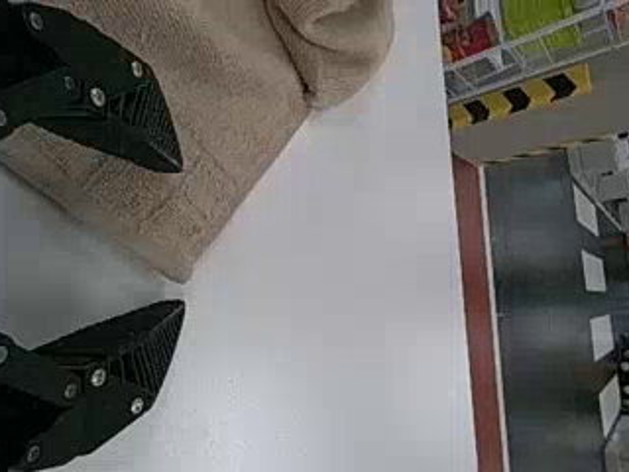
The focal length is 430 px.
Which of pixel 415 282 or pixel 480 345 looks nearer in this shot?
pixel 415 282

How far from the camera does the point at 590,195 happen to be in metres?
6.764

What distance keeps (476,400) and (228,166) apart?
256.9cm

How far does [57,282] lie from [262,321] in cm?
10.7

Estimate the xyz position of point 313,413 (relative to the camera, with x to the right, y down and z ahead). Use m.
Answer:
(0.000, 0.110, 0.265)

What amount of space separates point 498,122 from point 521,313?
5.723 feet

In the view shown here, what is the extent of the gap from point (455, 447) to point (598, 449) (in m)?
5.927

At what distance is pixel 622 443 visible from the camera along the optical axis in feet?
19.181

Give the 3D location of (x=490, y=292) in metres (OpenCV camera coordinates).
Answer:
(1.179, 0.375, 2.798)

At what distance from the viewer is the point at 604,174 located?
720.9cm

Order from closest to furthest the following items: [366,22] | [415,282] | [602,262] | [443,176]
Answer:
[366,22], [415,282], [443,176], [602,262]

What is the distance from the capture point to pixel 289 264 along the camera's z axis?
26.9 cm

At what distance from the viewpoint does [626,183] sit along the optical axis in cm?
700.1

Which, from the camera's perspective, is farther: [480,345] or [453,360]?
[480,345]

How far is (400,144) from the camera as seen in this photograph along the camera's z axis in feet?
1.288

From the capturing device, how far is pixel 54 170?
174 millimetres

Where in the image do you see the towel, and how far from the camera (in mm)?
(209, 126), 227 mm

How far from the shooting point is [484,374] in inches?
99.60
